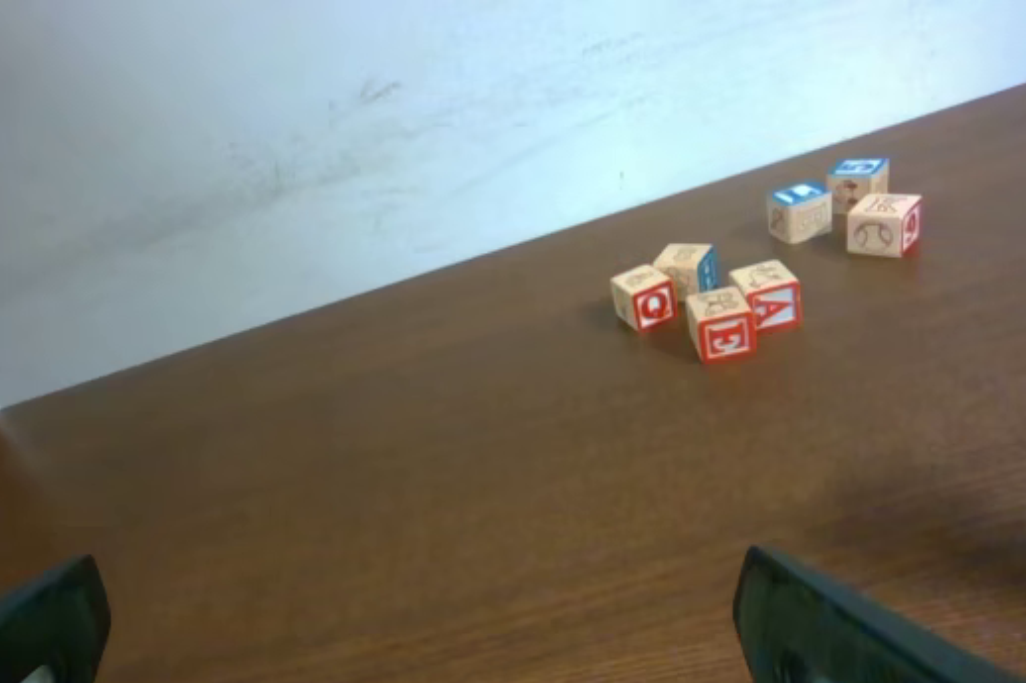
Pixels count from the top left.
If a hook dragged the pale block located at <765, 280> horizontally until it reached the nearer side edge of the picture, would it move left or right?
right
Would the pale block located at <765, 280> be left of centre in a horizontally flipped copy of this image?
yes
